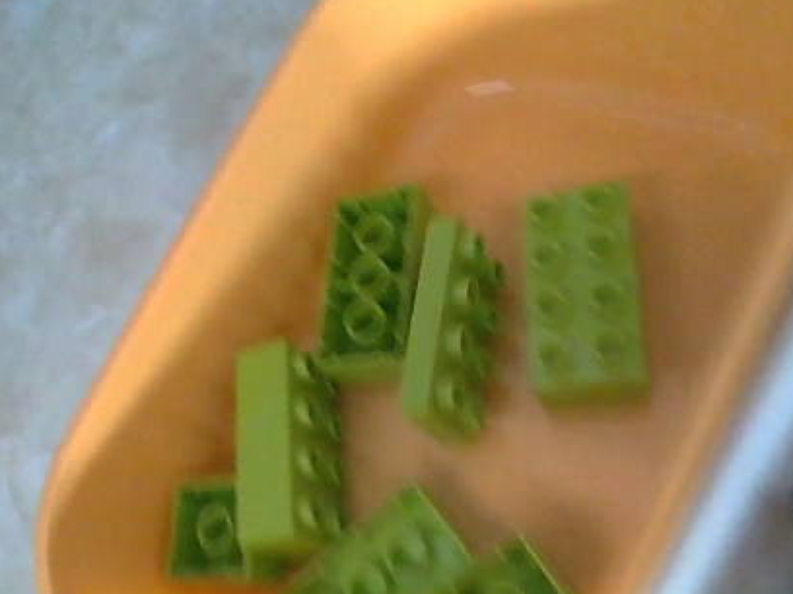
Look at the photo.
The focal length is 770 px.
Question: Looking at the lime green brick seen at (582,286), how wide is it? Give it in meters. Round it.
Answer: ~0.03 m.

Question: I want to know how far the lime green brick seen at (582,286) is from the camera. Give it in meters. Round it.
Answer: ~0.22 m.

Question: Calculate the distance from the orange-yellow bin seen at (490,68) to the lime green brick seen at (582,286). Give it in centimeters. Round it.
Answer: ~10 cm.

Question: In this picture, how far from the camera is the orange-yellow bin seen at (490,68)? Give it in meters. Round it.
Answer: ~0.27 m.

